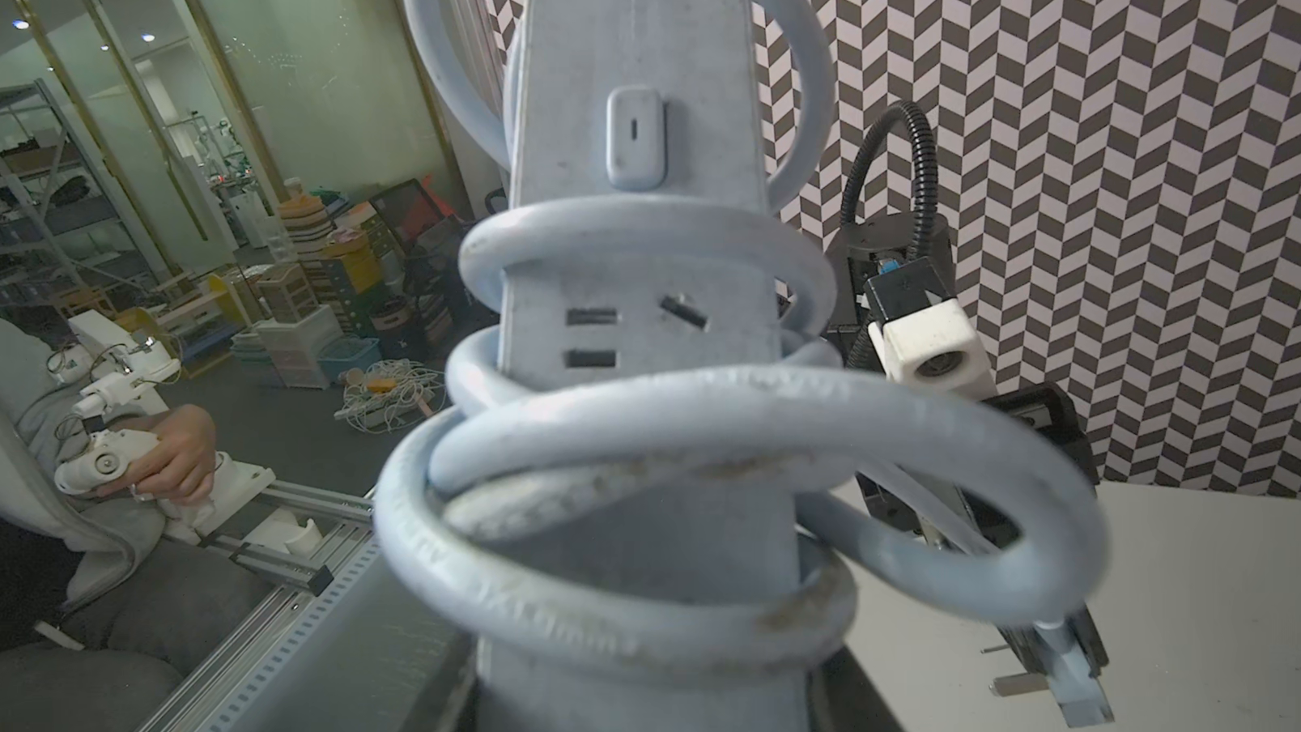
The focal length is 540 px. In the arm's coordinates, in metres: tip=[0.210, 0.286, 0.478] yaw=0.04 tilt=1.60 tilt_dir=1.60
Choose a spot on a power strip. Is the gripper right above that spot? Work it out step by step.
Power strip: at (633, 126)
Where the gripper would land: (620, 605)
Offset right in the picture ~ 0.013 m
Offset up in the picture ~ 0.024 m
Picture right, in the arm's axes = (cos(yaw), sin(yaw)) = (cos(0.04), sin(0.04)) = (0.999, 0.040)
Picture up, in the arm's axes = (-sin(yaw), cos(yaw)) = (-0.040, 0.999)
Move = offset right * picture right + offset up * picture up = 0.013 * (0.999, 0.040) + 0.024 * (-0.040, 0.999) = (0.012, 0.024) m
Goal = tip + move = (0.210, 0.286) + (0.012, 0.024) = (0.222, 0.310) m
Length of the move = sqrt(0.012**2 + 0.024**2) = 0.027 m
Lined up (within 0.02 m)? 0.027 >= 0.02, so no
